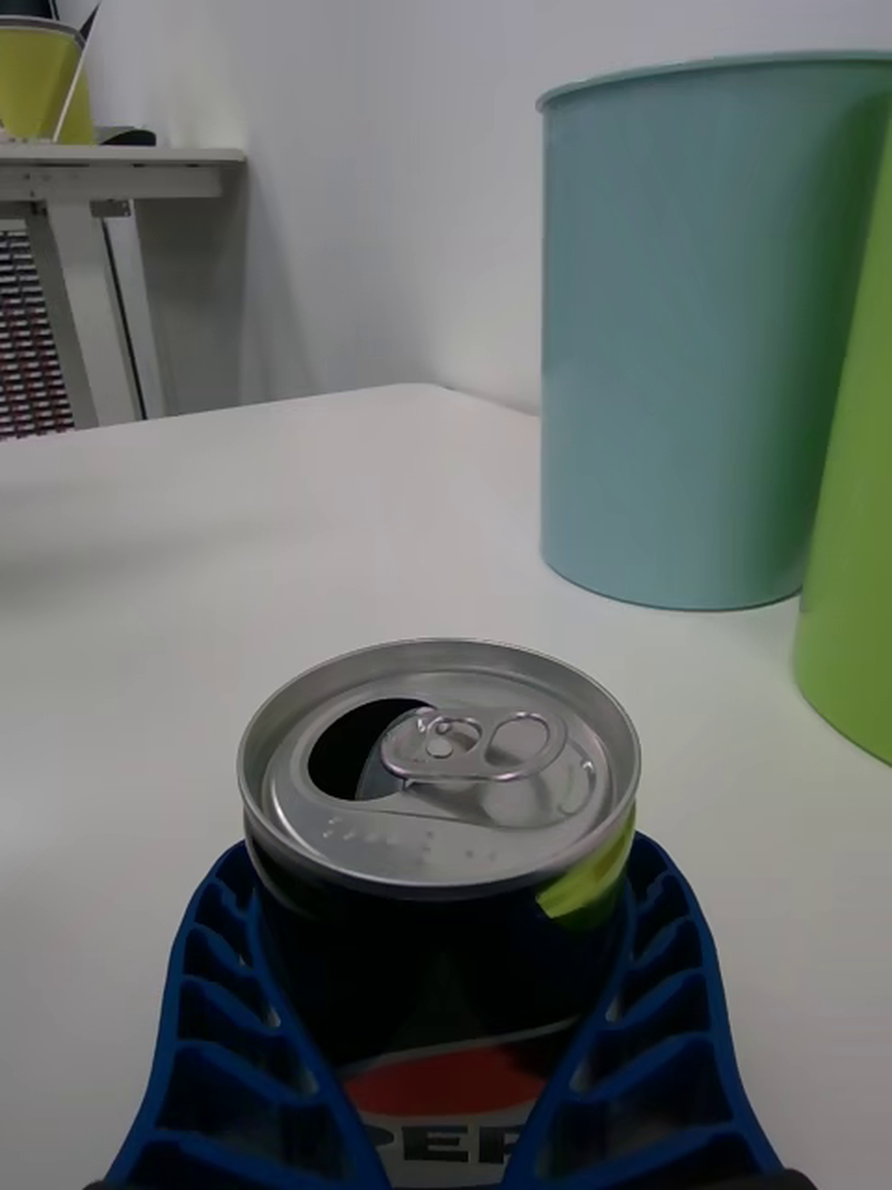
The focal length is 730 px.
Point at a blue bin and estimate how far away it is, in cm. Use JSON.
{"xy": [701, 274], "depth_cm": 28.3}
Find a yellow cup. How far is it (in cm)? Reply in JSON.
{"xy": [36, 67], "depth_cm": 138.3}
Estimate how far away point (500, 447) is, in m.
0.62
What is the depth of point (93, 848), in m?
0.23
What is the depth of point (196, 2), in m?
1.31
